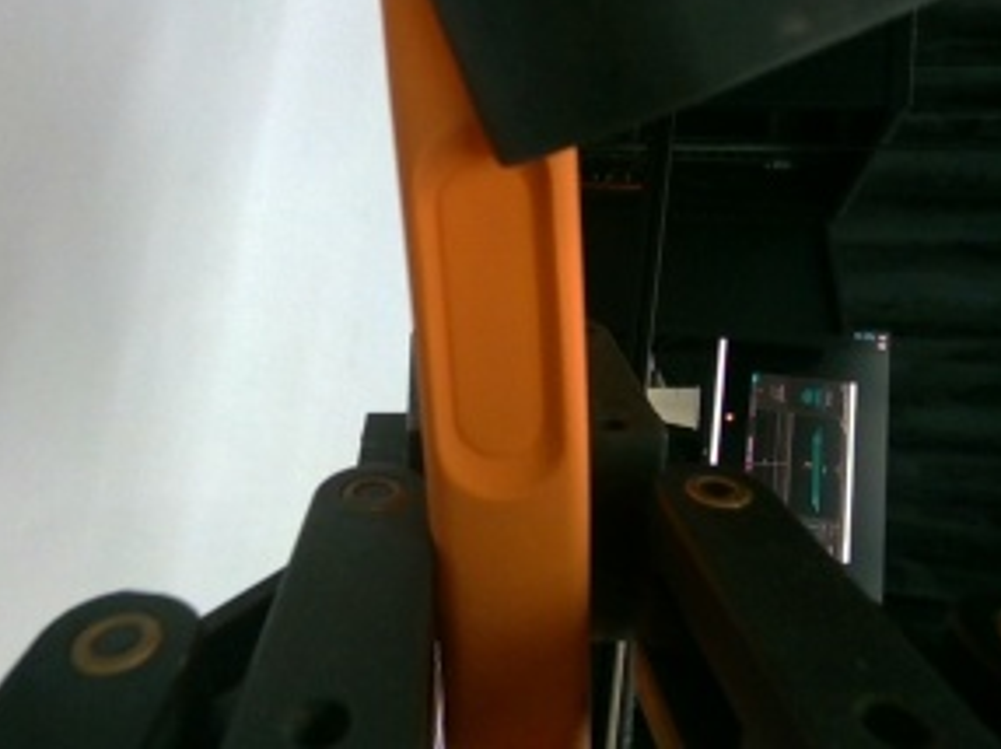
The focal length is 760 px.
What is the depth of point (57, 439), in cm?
19.4
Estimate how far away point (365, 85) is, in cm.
35.6
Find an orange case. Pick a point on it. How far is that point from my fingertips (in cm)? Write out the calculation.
Where the fingertips would meet: pixel (499, 372), depth ≈ 11.2 cm
Orange case: pixel (488, 215), depth ≈ 5.5 cm
Forward = object depth - fingertip depth = 5.5 - 11.2 = -5.7 cm
Right of the fingertips ≈ -0.5 cm
Down from the fingertips ≈ -1.5 cm
Straight-line distance = √(forward² + right² + down²) = √((-5.7)² + (-0.5)² + (-1.5)²) = 5.9 cm
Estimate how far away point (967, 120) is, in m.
1.92
